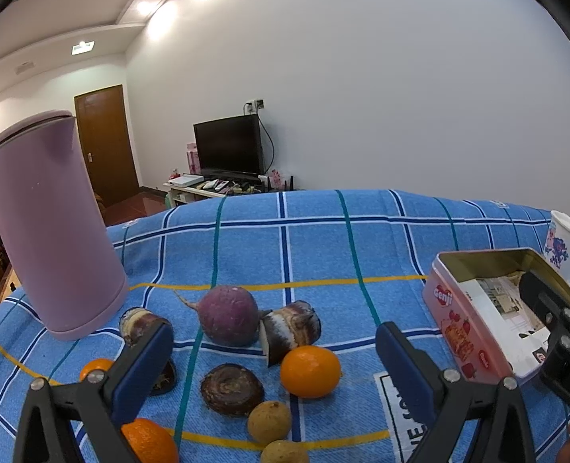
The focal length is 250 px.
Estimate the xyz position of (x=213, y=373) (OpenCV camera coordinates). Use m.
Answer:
(-0.045, 0.090, 0.132)

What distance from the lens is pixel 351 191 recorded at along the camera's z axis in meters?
0.318

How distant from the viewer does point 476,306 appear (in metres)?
0.191

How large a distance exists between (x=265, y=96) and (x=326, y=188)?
792mm

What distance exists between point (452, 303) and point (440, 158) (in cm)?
116.1

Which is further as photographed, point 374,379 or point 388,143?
point 388,143

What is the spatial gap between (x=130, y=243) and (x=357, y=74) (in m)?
1.366

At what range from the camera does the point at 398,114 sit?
1080mm

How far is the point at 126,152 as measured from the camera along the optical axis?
3.417 metres

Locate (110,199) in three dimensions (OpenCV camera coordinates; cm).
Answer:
(-296.6, -63.0, 336.9)

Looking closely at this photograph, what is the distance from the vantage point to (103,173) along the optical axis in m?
3.181

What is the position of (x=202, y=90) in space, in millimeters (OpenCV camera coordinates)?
(-749, -1354, 1927)

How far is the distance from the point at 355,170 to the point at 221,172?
1.106 meters

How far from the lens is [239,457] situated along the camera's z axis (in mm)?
96

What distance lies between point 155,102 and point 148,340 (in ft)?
11.337

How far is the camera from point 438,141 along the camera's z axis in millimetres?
993

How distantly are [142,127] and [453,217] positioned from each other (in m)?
4.018

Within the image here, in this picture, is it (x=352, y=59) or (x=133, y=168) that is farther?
(x=133, y=168)

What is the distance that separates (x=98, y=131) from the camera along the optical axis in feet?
9.521

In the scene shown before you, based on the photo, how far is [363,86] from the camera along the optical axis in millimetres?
1128

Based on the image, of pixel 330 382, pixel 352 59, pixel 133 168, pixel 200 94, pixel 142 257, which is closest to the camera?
pixel 330 382

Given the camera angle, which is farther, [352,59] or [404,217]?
[352,59]

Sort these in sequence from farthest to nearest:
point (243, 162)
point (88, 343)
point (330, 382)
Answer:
point (243, 162) > point (88, 343) > point (330, 382)
